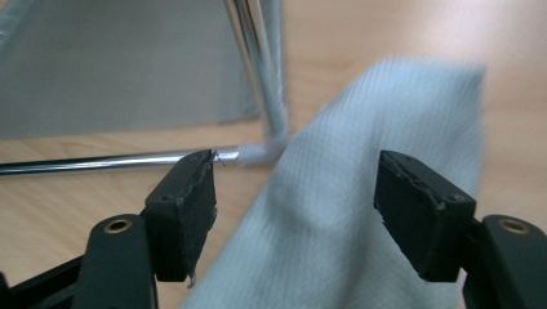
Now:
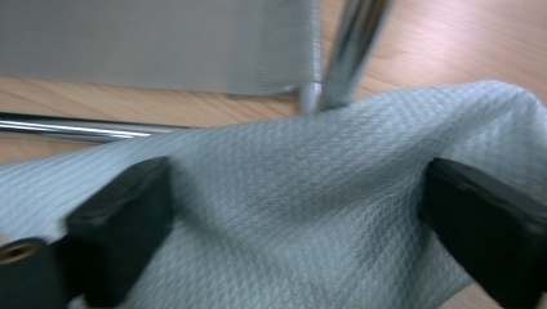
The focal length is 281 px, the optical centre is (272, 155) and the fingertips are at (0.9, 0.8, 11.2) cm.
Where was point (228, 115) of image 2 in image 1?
[222, 137]
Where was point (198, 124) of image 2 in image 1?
[201, 146]
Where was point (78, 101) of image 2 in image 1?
[123, 142]
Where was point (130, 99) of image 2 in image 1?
[158, 136]
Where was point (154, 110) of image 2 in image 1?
[173, 140]
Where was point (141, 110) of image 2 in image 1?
[165, 141]
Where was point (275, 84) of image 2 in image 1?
[248, 110]
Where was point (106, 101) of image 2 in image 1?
[141, 139]
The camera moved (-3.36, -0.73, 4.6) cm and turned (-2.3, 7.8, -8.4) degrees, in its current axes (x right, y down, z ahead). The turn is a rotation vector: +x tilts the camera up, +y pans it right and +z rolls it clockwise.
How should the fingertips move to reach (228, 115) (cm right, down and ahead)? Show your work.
Same point in image 1: (222, 137)
Lens distortion: small
Without the rotation = (222, 137) rotated by (2.3, -7.8, 8.4) degrees = (185, 115)
Disparity in x = 185 − 228 = -43 px
Pixels from centre = 185 − 272 = -87 px
Depth = (focal length × move right − pixels from centre × move ahead) / disparity = (281 × (-3.36) − (-87) × 4.6) / (-43) = (-944.16 − (-400.2)) / (-43) = -543.96 / (-43) = 12.7 cm
Right of the camera = (x − centre x) × depth / focal length = (228 − 272) × 12.7 / 281 = -2.0 cm
Down from the camera = (y − centre y) × depth / focal length = (115 − 155) × 12.7 / 281 = -1.8 cm
From the fingertips = (right, down, depth) − fingertips = (-2.0, -1.8, 12.7) − (0.9, 0.8, 11.2) = (-2.9, -2.6, 1.5) cm
Between the fingers? no
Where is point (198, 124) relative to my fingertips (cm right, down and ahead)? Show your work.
Same point in image 1: (201, 146)
Lens distortion: small
Without the rotation = (201, 146) rotated by (2.3, -7.8, 8.4) degrees = (162, 120)
Disparity in x = 162 − 198 = -36 px
Pixels from centre = 162 − 272 = -110 px
Depth = (focal length × move right − pixels from centre × move ahead) / disparity = (281 × (-3.36) − (-110) × 4.6) / (-36) = (-944.16 − (-506)) / (-36) = -438.16 / (-36) = 12.2 cm
Right of the camera = (x − centre x) × depth / focal length = (198 − 272) × 12.2 / 281 = -3.2 cm
Down from the camera = (y − centre y) × depth / focal length = (124 − 155) × 12.2 / 281 = -1.3 cm
From the fingertips = (right, down, depth) − fingertips = (-3.2, -1.3, 12.2) − (0.9, 0.8, 11.2) = (-4.1, -2.1, 1.0) cm
Between the fingers? no
